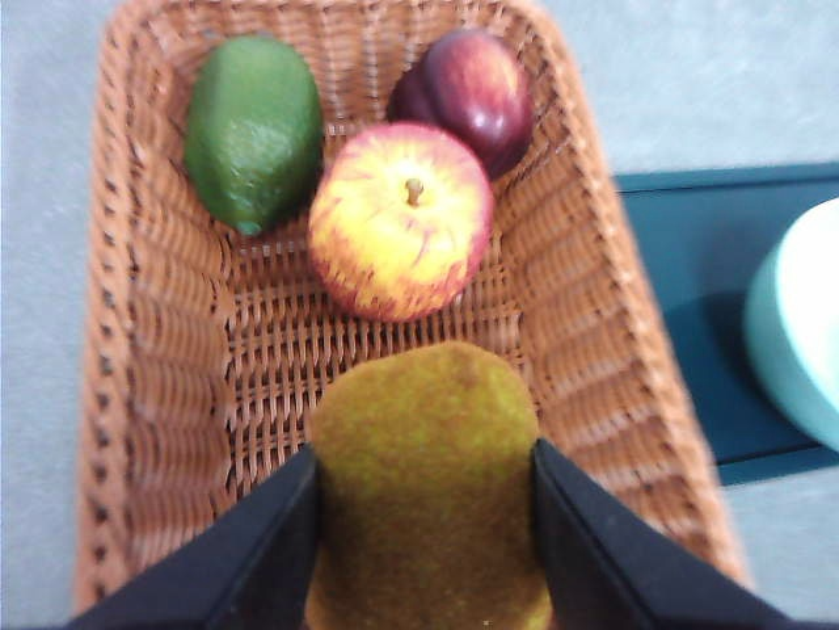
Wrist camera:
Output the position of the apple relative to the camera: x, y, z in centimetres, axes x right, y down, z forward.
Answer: (-1.0, -3.3, 20.6)
